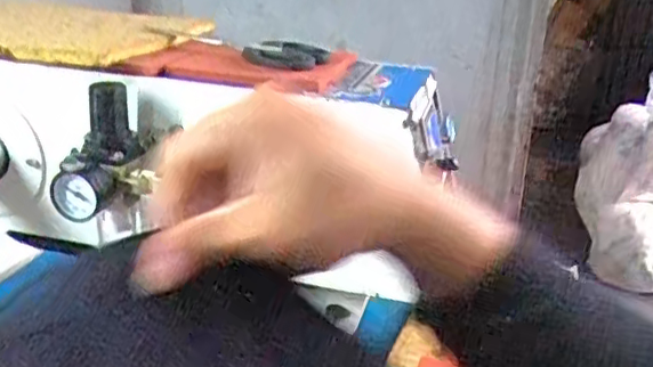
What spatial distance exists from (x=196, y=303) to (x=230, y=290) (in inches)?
0.63

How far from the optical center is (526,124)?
5.564 feet

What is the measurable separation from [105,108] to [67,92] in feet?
0.25

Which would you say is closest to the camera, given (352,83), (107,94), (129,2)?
(107,94)

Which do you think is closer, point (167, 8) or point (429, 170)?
point (429, 170)

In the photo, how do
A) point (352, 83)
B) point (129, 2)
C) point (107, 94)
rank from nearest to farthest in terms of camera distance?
point (107, 94) < point (352, 83) < point (129, 2)

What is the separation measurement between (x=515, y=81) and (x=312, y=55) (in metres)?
1.00

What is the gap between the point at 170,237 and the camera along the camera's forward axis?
0.955 ft

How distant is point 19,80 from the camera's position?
60.3 centimetres

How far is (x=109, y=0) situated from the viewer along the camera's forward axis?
1.71 m

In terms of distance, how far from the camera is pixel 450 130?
0.68 metres

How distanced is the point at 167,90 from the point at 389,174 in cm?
19.8

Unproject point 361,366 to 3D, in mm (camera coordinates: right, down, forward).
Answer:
(16, 85, 321)

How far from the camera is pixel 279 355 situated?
31.4cm

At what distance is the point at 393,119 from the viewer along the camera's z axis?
20.81 inches

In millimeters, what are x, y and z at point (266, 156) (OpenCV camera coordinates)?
(-26, -12, 302)

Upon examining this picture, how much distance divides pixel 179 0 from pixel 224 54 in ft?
3.77

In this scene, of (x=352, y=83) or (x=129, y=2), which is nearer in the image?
(x=352, y=83)

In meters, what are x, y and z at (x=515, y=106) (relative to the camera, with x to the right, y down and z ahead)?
(0.436, -0.178, 1.594)

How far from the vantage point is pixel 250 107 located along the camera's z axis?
298 mm

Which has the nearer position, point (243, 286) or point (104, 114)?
point (243, 286)

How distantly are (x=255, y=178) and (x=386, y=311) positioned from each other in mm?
93

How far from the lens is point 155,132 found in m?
0.58
